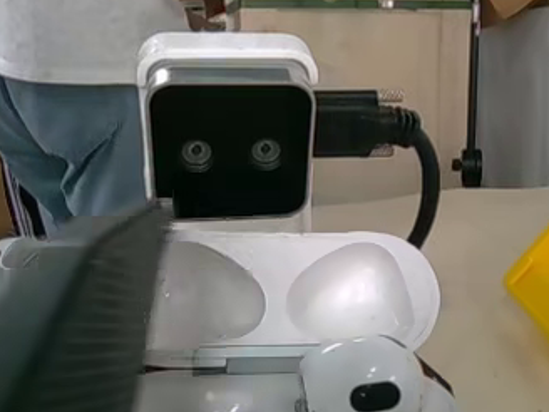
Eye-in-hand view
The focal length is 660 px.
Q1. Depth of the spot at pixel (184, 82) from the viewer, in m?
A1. 0.169 m, roughly.

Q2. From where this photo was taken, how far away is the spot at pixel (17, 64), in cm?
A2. I'd say 90.1 cm.

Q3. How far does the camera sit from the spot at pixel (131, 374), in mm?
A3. I'd say 87 mm.

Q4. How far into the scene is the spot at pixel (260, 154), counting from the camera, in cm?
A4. It's roughly 17.8 cm from the lens.

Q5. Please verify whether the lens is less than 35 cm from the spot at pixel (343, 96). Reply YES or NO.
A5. YES

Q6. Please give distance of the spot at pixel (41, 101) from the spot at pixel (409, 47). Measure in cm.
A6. I get 55.3 cm.

